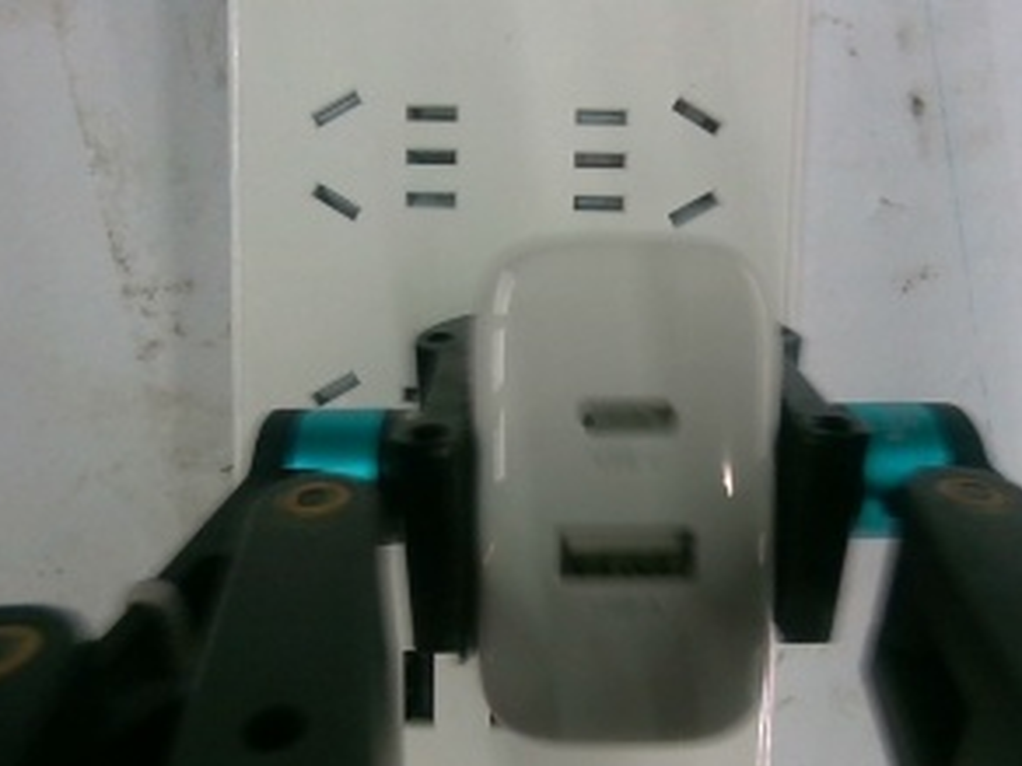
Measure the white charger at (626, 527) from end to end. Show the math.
Actual span ~ 6.0 cm
Endpoints: (626, 239), (626, 739)
Span in pixels = 739 - 239 = 500 px
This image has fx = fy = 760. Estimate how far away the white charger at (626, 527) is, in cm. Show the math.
Distance from the camera = focal length * actual span / span in pixels = 760 * 6.0 / 500 = 9.1 cm
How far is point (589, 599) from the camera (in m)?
0.089
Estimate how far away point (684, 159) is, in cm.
11.4
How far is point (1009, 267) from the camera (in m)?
0.144
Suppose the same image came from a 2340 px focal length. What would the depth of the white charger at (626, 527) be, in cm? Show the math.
Distance from the camera = focal length * actual span / span in pixels = 2340 * 6.0 / 500 = 28.1 cm
